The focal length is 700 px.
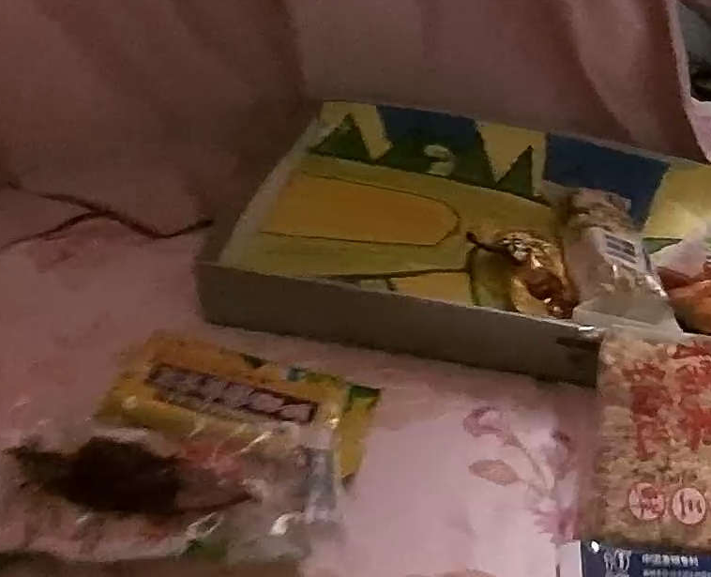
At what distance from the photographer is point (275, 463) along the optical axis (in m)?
0.253

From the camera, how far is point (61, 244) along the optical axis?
0.388 metres

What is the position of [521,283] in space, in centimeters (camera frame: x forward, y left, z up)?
(36.4, -8.7, 0.4)

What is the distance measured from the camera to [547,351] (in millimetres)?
316

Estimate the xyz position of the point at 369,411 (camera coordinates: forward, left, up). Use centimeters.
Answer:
(29.6, -0.6, -5.3)

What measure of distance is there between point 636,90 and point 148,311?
0.402 meters

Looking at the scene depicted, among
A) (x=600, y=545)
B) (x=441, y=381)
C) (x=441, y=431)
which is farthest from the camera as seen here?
(x=441, y=381)

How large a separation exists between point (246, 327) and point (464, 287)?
12.4 centimetres

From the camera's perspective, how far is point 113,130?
0.462 m

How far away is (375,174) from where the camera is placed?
0.499m

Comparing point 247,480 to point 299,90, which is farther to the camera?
point 299,90

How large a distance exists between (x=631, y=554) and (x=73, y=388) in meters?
0.242

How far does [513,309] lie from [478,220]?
96mm

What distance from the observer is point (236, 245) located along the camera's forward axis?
0.382 metres

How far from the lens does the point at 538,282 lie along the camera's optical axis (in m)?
0.372

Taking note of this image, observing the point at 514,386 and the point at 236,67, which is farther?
the point at 236,67

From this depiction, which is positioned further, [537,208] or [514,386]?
[537,208]

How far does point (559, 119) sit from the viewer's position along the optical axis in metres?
0.541

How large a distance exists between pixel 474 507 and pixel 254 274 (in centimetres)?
14.9

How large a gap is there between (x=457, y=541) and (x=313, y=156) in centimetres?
34.1

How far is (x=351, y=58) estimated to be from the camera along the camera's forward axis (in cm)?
51.8

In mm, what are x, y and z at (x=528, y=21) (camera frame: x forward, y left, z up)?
(507, -131, 214)

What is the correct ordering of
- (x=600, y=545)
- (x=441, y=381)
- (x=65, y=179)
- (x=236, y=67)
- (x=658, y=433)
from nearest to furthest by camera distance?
(x=600, y=545)
(x=658, y=433)
(x=441, y=381)
(x=65, y=179)
(x=236, y=67)
